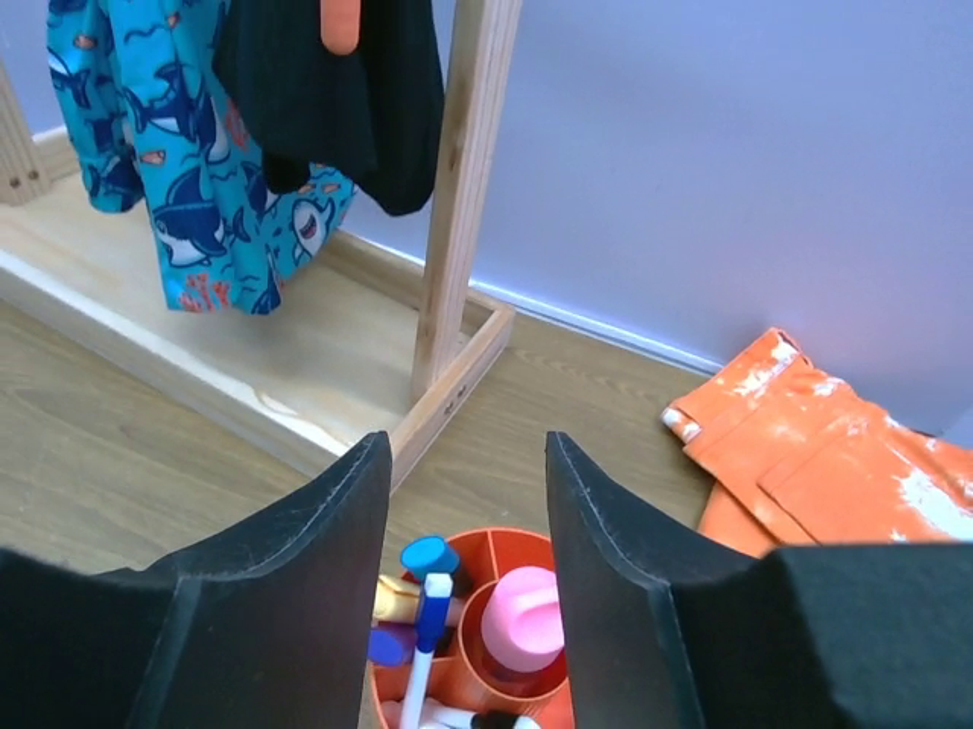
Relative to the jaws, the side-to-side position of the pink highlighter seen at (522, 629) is 2.0 cm right.
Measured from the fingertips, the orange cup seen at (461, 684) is 20.8 cm away.
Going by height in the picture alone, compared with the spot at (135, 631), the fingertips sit higher.
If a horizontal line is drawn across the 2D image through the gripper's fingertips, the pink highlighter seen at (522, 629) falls below it.
